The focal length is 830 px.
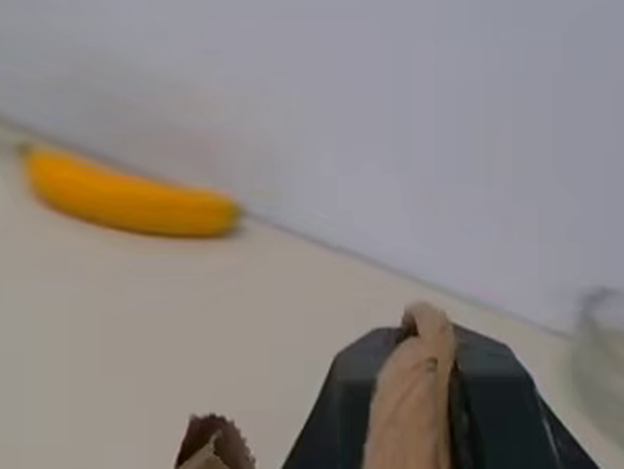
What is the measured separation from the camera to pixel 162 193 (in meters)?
0.615

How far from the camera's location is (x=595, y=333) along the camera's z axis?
613mm

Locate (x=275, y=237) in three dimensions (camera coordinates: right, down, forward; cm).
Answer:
(-3.0, 0.3, 68.8)

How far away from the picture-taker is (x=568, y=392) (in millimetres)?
601

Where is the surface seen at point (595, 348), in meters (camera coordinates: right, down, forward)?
(0.211, 0.085, 0.606)

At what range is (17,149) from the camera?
2.242ft

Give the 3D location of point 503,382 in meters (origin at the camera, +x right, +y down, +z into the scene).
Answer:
(0.017, 0.013, 0.074)

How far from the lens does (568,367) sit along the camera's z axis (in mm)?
640

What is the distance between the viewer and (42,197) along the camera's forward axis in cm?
60.9

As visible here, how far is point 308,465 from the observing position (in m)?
0.069

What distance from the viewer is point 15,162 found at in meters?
0.662

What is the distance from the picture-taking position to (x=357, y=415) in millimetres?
74
